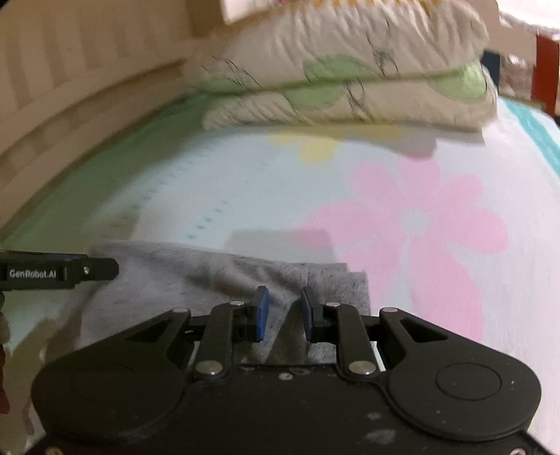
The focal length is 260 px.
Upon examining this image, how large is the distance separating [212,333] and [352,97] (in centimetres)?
46.9

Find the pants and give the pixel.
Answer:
[217,277]

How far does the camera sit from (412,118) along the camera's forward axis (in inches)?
15.95

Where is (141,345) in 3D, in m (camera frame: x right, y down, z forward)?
(-0.041, 0.031, 0.060)

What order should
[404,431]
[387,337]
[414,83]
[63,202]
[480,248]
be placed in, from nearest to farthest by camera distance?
[404,431]
[387,337]
[480,248]
[414,83]
[63,202]

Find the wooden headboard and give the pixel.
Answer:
[70,70]

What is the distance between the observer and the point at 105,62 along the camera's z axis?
1.902 feet

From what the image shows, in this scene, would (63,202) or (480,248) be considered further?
(63,202)

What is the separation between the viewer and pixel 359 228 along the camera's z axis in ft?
0.995

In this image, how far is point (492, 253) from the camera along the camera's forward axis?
23.1 centimetres

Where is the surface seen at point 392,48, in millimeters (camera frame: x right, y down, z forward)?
(176, -311, 326)

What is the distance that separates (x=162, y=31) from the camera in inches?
28.64

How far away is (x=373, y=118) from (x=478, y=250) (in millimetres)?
315

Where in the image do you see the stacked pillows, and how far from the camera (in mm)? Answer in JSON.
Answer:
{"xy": [350, 77], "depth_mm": 391}

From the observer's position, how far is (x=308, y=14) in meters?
0.354

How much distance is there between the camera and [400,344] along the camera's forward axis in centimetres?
6.6

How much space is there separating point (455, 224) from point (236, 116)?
1.606ft

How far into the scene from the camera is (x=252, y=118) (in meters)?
0.532

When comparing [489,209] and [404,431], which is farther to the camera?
[489,209]

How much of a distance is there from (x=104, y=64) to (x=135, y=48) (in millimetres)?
149
